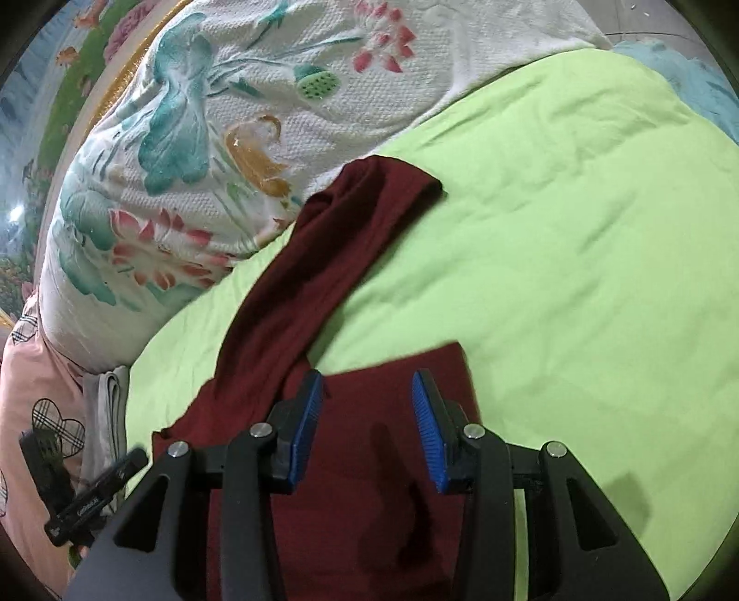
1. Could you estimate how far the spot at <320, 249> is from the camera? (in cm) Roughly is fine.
26
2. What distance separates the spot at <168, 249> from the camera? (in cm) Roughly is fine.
36
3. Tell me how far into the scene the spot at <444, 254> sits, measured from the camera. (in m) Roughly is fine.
0.22
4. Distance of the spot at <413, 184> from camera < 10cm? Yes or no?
no
